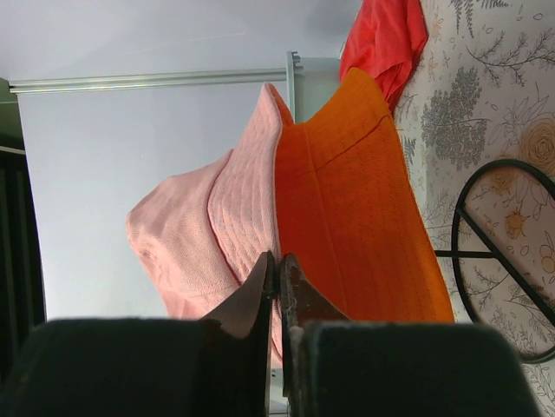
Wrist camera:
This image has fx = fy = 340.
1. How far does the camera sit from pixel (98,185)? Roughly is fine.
40 inches
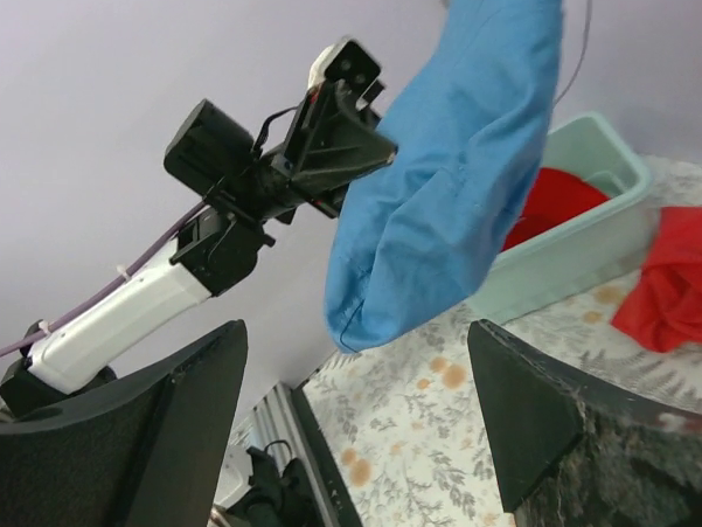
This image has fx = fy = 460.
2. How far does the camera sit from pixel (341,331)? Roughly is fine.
11 inches
